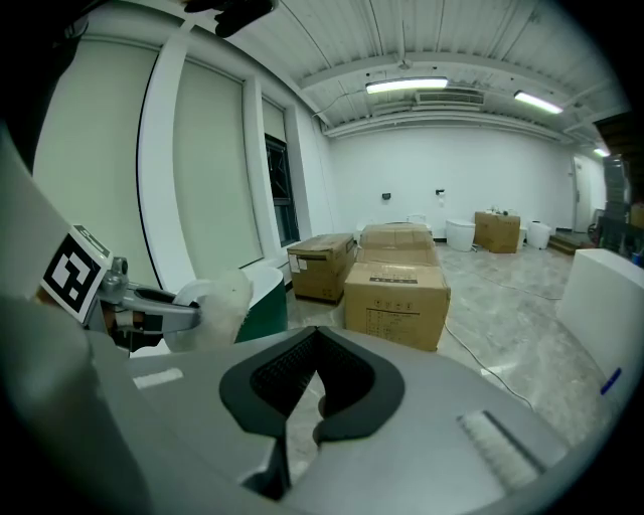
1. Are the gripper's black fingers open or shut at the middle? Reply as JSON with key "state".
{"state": "open"}
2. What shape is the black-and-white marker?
The black-and-white marker is square.
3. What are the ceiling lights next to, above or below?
The ceiling lights are above the cardboard boxes and the floor.
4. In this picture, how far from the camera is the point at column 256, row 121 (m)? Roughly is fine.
Depth: 1.2 metres.
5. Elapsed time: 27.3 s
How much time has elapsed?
The elapsed time is 27.3 s.
